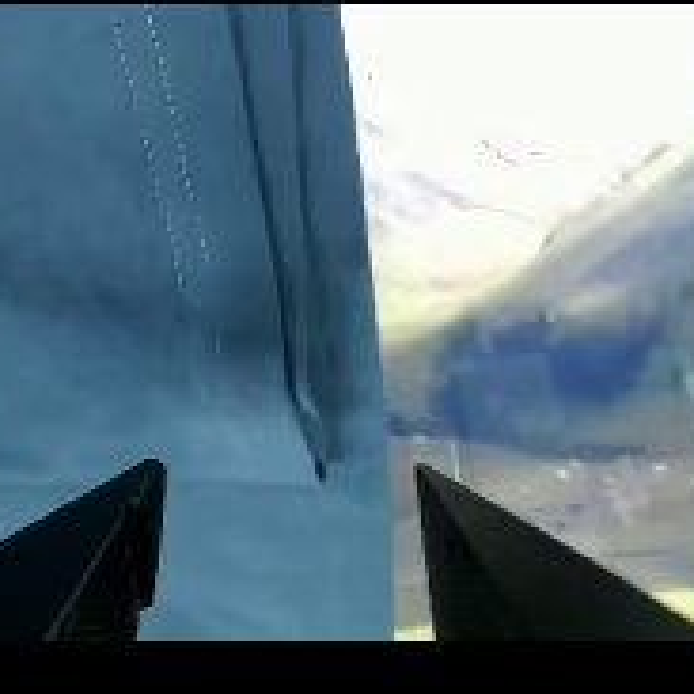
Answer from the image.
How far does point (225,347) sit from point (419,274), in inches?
Around 2.1 in
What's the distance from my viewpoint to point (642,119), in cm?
Around 19.9 cm
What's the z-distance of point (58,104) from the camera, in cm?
Around 18.3 cm
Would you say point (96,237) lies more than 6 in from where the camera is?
Yes
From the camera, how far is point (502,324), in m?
Around 0.230 m
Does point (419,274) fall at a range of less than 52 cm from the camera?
Yes
